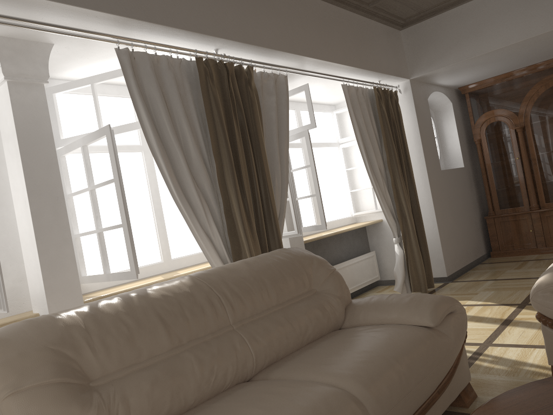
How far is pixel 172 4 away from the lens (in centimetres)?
287

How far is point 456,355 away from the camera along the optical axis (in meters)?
2.24

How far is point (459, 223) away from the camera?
585cm

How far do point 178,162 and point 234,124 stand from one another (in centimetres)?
51

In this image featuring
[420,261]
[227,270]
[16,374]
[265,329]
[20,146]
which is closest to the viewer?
[16,374]

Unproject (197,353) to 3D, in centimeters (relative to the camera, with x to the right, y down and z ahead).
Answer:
(-30, 56, 184)

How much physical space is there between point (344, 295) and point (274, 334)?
64cm

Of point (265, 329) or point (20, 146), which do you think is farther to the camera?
point (20, 146)

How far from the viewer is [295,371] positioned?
1.91 m

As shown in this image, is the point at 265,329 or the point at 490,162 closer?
the point at 265,329

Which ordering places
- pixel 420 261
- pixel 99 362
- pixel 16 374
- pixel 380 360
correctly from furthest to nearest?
pixel 420 261
pixel 380 360
pixel 99 362
pixel 16 374

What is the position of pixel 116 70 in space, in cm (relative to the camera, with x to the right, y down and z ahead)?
(-105, -90, 314)

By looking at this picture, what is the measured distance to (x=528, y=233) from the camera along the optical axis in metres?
6.04

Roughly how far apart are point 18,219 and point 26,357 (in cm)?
146

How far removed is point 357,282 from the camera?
5387 mm

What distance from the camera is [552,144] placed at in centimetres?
579

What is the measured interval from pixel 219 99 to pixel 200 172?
513mm

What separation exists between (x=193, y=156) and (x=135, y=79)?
0.57m

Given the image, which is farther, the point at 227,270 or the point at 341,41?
the point at 341,41

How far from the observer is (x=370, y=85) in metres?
4.98

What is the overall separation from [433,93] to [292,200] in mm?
2979

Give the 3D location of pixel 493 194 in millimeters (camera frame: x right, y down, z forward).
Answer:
(2844, -174, 6282)

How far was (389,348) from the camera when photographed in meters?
1.99
